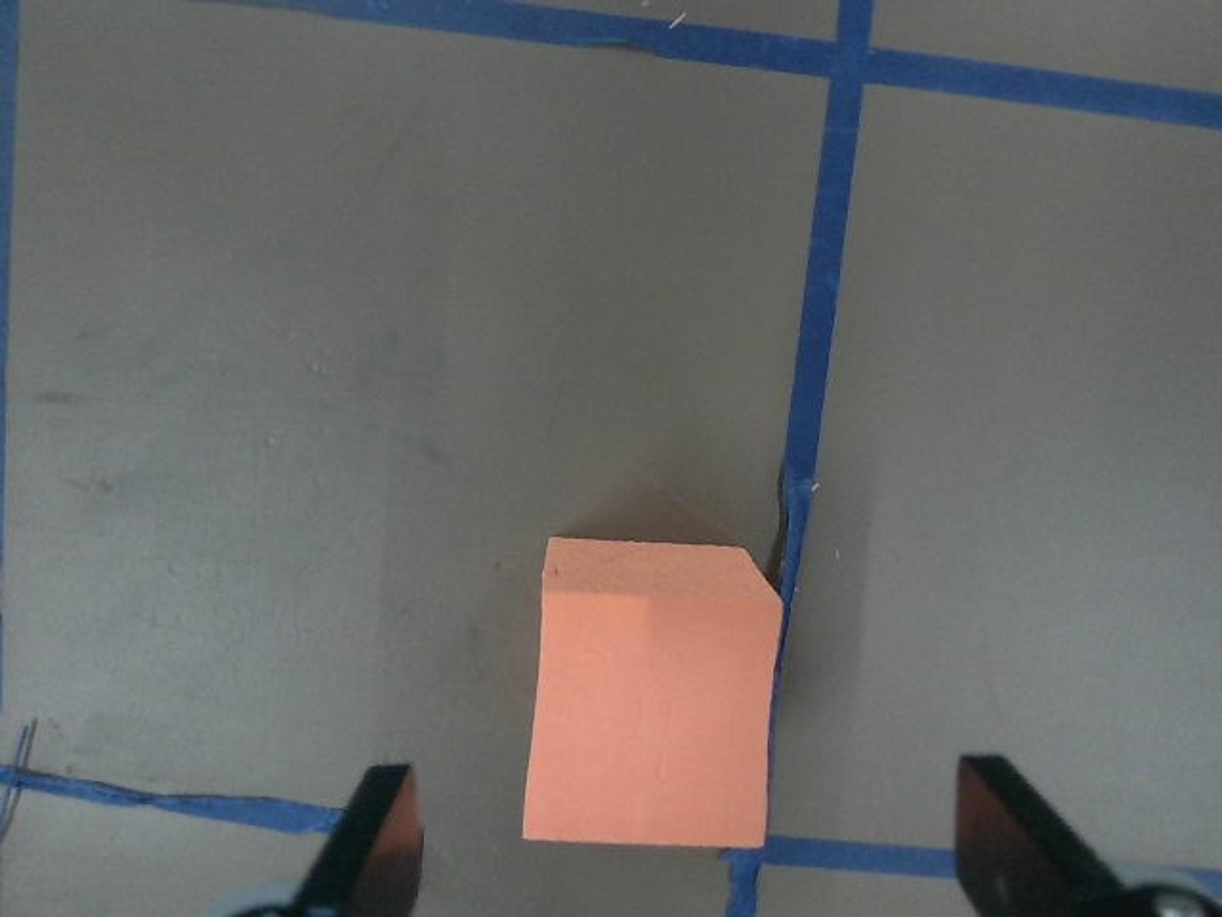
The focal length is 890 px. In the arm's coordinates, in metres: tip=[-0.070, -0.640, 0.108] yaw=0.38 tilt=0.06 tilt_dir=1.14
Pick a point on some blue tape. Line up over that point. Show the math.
Blue tape: pixel (270, 812)
Where the gripper would land: (659, 693)
Offset right in the picture ≈ -0.116 m
Offset up in the picture ≈ -0.056 m
Picture right, in the arm's axes = (cos(yaw), sin(yaw)) = (cos(0.38), sin(0.38)) = (0.929, 0.371)
Picture up, in the arm's axes = (-sin(yaw), cos(yaw)) = (-0.371, 0.929)
Move = offset right × picture right + offset up × picture up = -0.116 × (0.929, 0.371) + (-0.056) × (-0.371, 0.929) = (-0.087, -0.095) m
Target = tip + move = (-0.070, -0.640) + (-0.087, -0.095) = (-0.157, -0.735) m
Distance to move = √((-0.087)² + (-0.095)²) = 0.129 m
Lined up before the move (within 0.02 m)? 0.129 ≥ 0.02, so no
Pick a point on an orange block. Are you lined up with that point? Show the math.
Orange block: pixel (659, 631)
Where the gripper would land: (659, 693)
Offset right in the picture ≈ 0.001 m
Offset up in the picture ≈ 0.015 m
Picture right, in the arm's axes = (cos(yaw), sin(yaw)) = (cos(0.38), sin(0.38)) = (0.929, 0.371)
Picture up, in the arm's axes = (-sin(yaw), cos(yaw)) = (-0.371, 0.929)
Move = offset right × picture right + offset up × picture up = 0.001 × (0.929, 0.371) + 0.015 × (-0.371, 0.929) = (-0.005, 0.014) m
Target = tip + move = (-0.070, -0.640) + (-0.005, 0.014) = (-0.075, -0.626) m
Distance to move = √((-0.005)² + 0.014²) = 0.015 m
Lined up (within 0.02 m)? 0.015 < 0.02, so yes
